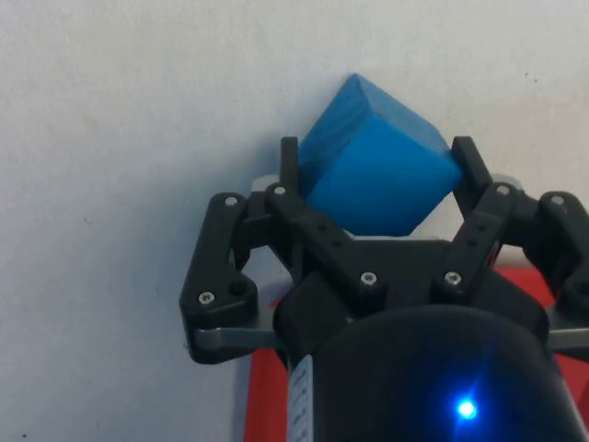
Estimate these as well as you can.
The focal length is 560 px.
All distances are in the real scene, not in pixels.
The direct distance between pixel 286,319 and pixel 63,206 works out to 17 cm.
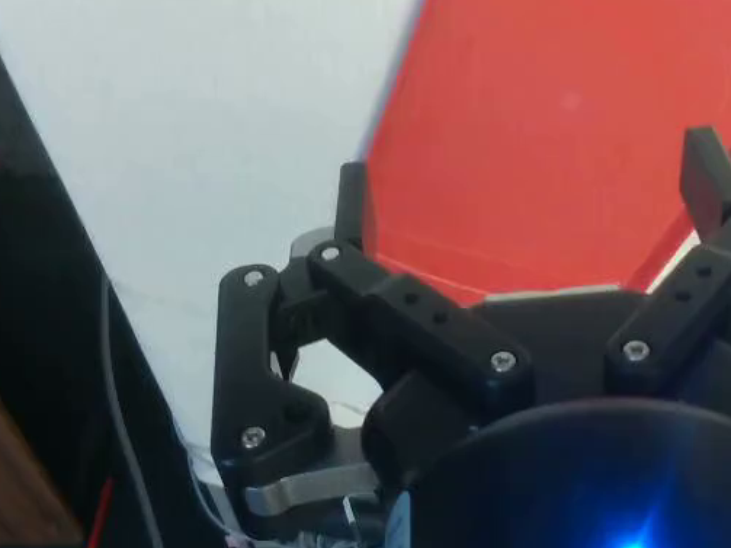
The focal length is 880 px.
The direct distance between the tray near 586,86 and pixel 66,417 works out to 193 cm.
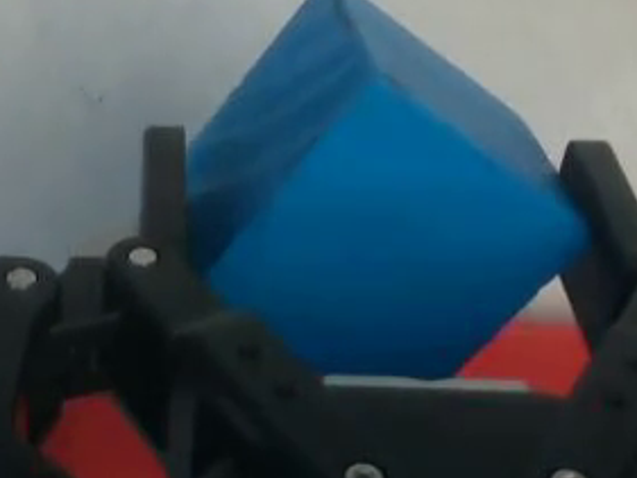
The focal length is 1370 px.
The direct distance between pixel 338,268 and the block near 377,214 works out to 1 cm.
